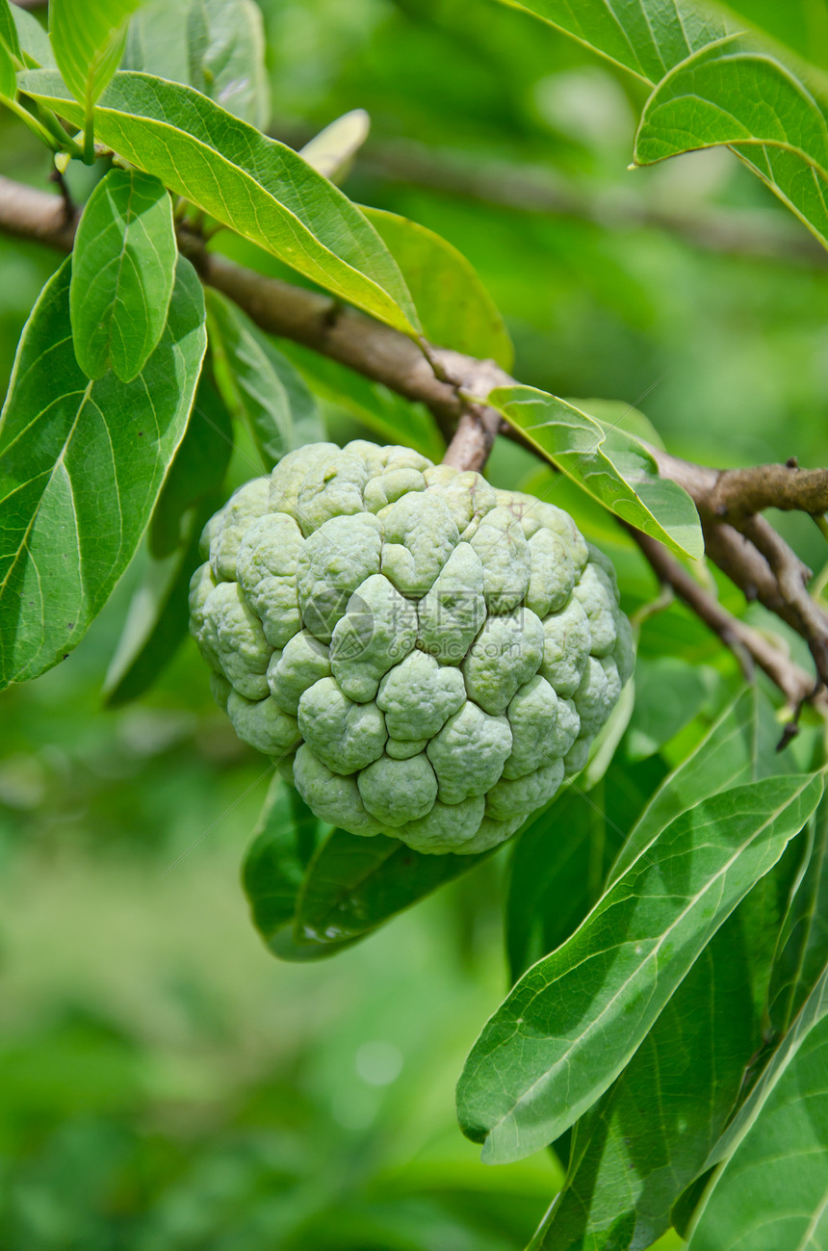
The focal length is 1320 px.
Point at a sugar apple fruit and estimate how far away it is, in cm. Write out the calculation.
Pixel: (408, 639)
Edges: (209, 523), (588, 748)
Apparent span = √((588 − 209)² + (748 − 523)²) = 441 px
True span ≈ 8.5 cm
Depth = focal length × true span ÷ apparent span = 1320 × 8.5 ÷ 441 = 25.4 cm
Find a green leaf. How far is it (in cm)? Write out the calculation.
Pixel: (244, 187)
Edges: (34, 70), (417, 322)
Apparent span = √((417 − 34)² + (322 − 70)²) = 458 px
True span ≈ 8.7 cm
Depth = focal length × true span ÷ apparent span = 1320 × 8.7 ÷ 458 = 25.1 cm
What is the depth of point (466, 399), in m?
0.29
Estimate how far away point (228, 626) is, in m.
0.26
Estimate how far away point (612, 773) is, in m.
0.33
